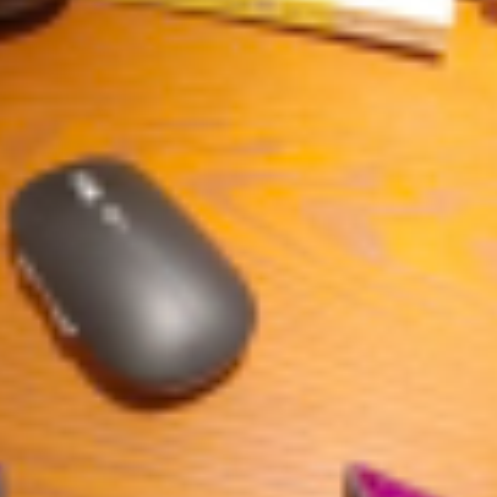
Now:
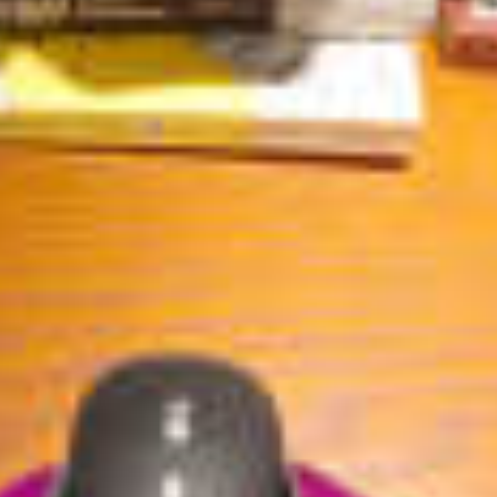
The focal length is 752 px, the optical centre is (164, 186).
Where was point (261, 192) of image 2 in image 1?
[333, 58]
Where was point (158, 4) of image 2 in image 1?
out of view
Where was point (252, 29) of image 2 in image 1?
out of view
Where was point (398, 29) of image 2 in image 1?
out of view
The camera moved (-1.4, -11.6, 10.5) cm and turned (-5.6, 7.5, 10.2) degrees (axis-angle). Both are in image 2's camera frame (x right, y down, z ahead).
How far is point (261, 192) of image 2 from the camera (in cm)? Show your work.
Match in image 1: (333, 58)
Lens distortion: small
Without the rotation = (333, 58) rotated by (5.6, -7.5, -10.2) degrees = (203, -35)
Disparity in y = -35 - 192 = -227 px
Pixels from centre = -35 - 186 = -221 px
Depth = (focal length * move down - pixels from centre * move ahead) / disparity = (752 * (-11.6) - (-221) * 10.5) / (-227) = (-8723.2 - (-2320.5)) / (-227) = -6402.7 / (-227) = 28.2 cm
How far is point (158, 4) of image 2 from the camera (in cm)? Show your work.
Match in image 1: out of view, so can't triangulate
Depth by eye: about 28.0 cm
